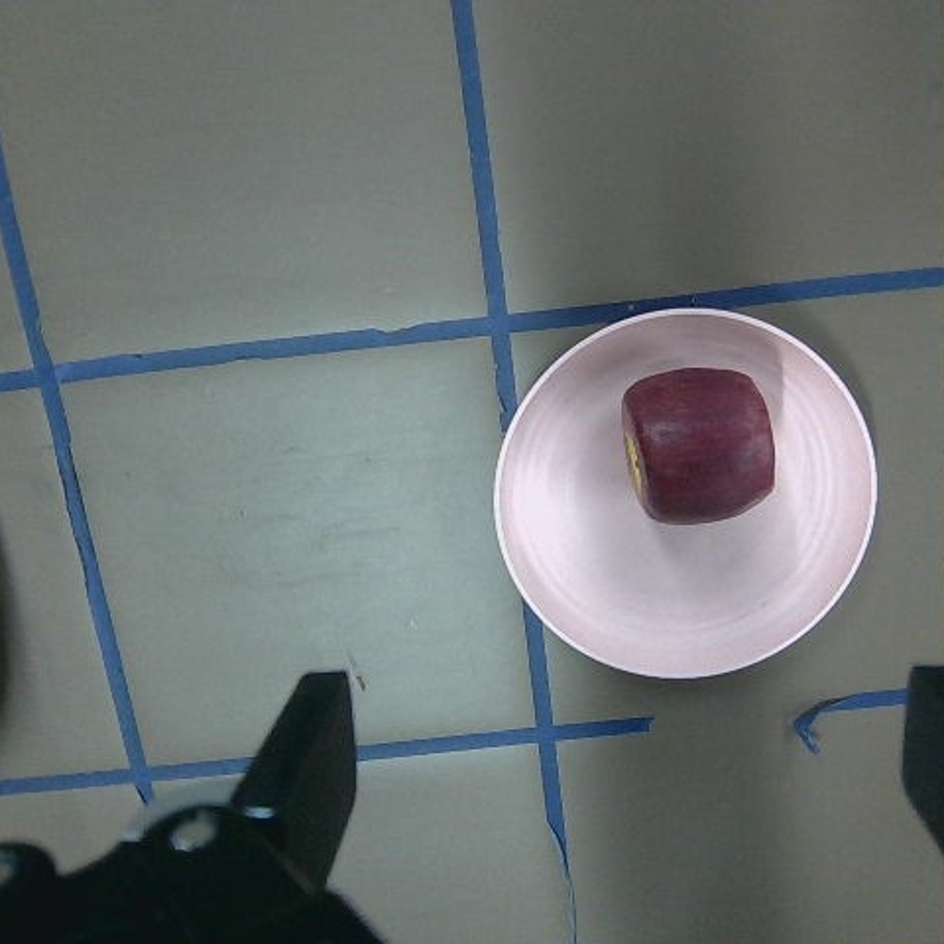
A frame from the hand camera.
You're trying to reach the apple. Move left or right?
I'd say right.
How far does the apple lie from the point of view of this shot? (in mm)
About 417 mm from the camera.
